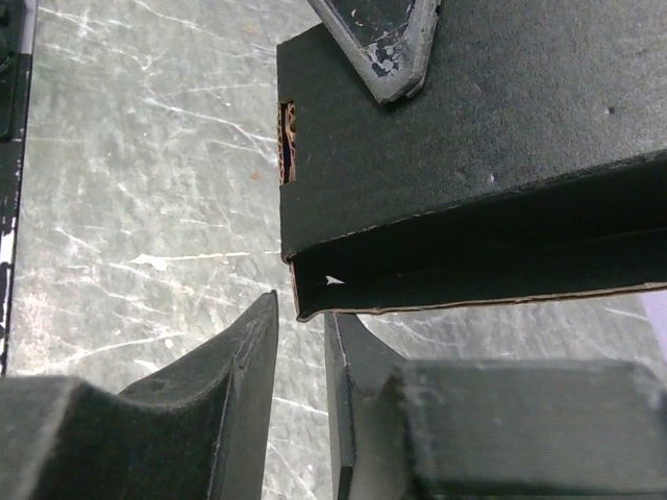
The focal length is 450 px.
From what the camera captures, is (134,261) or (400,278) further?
(134,261)

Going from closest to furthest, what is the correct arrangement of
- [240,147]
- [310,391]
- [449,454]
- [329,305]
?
1. [449,454]
2. [329,305]
3. [310,391]
4. [240,147]

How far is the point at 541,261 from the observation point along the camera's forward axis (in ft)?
0.380

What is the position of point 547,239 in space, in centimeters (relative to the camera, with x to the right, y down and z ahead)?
(5.3, -0.3, 11.4)

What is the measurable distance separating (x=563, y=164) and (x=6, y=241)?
1.565 ft

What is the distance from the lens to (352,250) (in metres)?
0.130

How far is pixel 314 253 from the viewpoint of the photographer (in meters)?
0.133

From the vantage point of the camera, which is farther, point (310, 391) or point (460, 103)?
point (310, 391)

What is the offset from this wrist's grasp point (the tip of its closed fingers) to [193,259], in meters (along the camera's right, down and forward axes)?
(-0.132, -0.008, 0.304)

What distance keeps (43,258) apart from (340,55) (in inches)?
15.66

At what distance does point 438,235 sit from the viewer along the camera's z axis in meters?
0.119

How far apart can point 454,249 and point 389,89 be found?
0.152 feet

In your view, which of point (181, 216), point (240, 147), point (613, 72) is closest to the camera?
point (613, 72)

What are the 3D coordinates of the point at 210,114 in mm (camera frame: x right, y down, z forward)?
(-145, -159, 523)

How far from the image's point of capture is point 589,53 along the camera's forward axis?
0.324ft

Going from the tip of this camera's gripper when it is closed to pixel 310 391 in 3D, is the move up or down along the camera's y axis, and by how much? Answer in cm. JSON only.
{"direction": "down", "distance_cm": 11.8}

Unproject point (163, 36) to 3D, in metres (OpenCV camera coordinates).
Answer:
(-0.211, -0.264, 0.548)

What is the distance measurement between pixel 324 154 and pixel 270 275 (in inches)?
13.58

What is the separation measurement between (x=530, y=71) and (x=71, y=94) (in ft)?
1.728

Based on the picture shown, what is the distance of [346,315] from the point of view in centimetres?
12.0

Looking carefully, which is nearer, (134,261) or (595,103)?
(595,103)

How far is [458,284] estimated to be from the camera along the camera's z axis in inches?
4.90

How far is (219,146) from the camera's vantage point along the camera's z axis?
1.675 ft

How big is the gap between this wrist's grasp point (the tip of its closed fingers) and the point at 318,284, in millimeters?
11

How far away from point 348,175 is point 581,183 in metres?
0.058

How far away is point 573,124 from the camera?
97mm

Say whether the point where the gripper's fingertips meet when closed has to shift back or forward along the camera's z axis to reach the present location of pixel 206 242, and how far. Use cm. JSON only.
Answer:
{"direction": "forward", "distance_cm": 31.6}
